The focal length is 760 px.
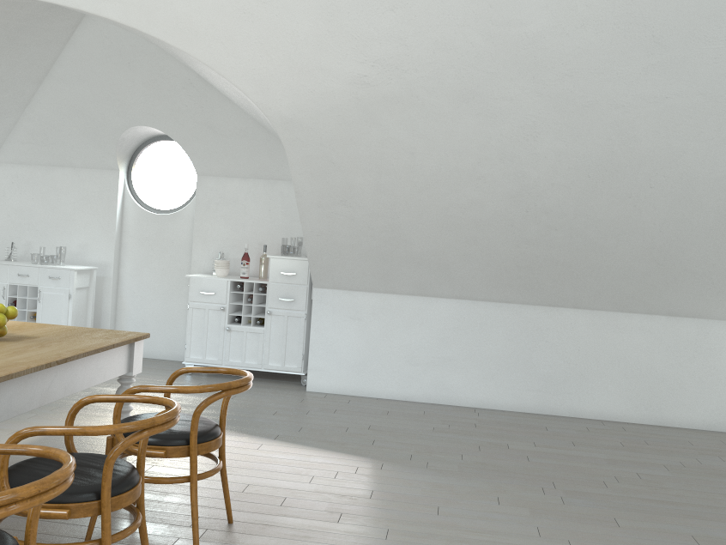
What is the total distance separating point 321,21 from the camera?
428 centimetres

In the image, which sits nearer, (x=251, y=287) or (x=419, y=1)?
(x=419, y=1)

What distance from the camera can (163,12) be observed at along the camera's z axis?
172 inches

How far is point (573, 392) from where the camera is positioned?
640cm

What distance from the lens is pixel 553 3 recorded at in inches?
157

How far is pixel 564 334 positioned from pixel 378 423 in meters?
1.83

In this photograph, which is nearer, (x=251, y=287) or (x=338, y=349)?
(x=338, y=349)

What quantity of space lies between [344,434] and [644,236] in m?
2.57

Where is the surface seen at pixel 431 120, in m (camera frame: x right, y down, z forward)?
(0.43, -0.96, 4.80)

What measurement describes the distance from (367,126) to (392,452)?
2.12m

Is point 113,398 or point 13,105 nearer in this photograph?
point 113,398

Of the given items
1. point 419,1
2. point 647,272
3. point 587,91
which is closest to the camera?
point 419,1

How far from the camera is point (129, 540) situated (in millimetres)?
3285

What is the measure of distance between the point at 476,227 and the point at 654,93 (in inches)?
65.3

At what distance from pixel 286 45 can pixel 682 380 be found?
422 cm

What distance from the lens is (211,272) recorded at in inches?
295

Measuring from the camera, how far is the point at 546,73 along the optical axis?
438cm

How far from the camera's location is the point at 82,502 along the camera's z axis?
2.47 metres

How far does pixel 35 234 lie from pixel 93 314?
1.02 m

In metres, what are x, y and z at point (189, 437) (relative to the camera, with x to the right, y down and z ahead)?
(-0.73, 0.69, 3.21)

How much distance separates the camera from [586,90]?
14.6ft

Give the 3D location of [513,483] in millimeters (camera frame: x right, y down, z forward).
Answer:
(879, 1232, 4474)

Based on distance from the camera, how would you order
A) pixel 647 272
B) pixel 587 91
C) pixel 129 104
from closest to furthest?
pixel 587 91 < pixel 647 272 < pixel 129 104
